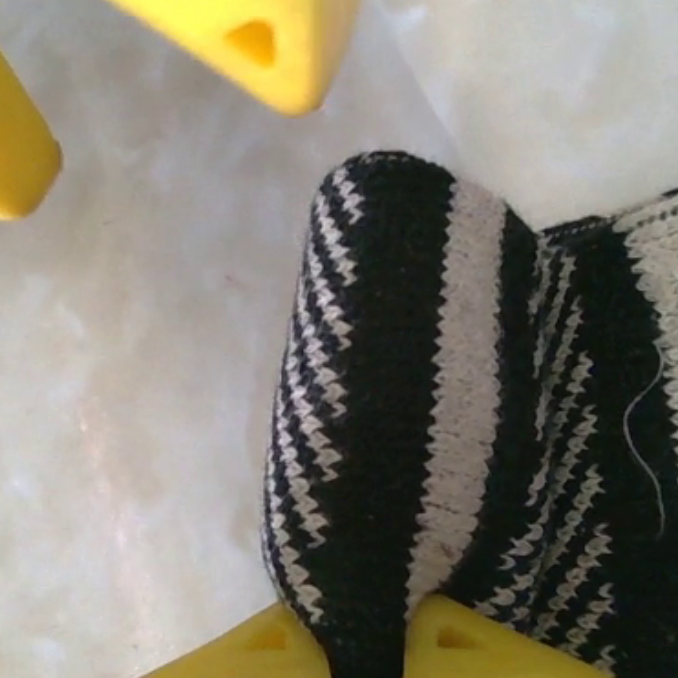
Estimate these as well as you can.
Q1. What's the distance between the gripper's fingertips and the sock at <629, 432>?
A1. around 5.0 cm

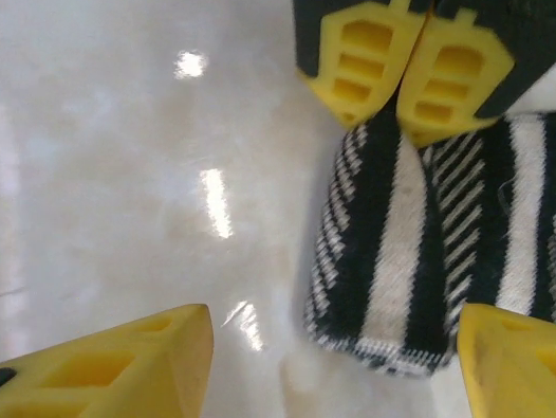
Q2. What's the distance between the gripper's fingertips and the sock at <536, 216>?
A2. around 8.0 cm

